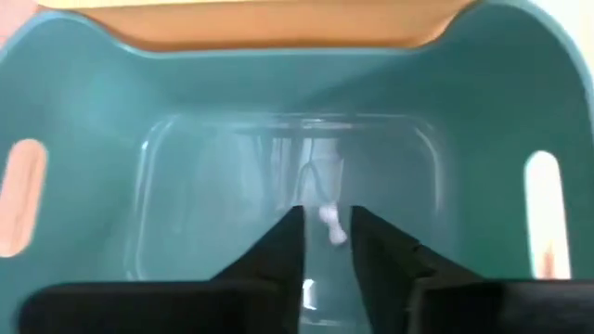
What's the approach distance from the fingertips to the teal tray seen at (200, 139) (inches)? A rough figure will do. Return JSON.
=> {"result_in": 3}
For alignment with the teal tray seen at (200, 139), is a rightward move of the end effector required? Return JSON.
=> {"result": false}
